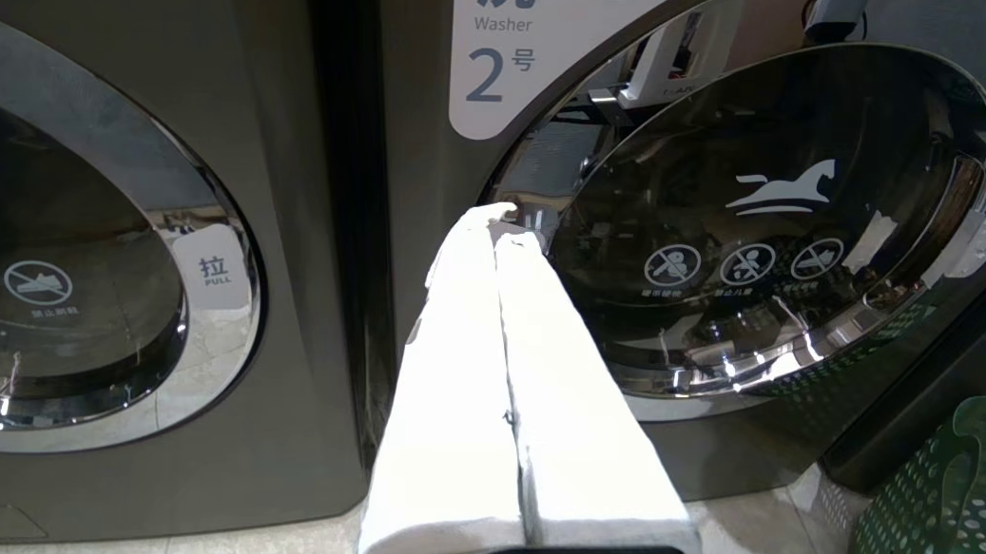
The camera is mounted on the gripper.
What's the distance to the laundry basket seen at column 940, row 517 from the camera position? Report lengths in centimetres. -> 68.7 centimetres
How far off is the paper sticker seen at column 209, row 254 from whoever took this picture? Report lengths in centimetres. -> 55.3 centimetres
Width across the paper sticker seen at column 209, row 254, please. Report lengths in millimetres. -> 60 millimetres
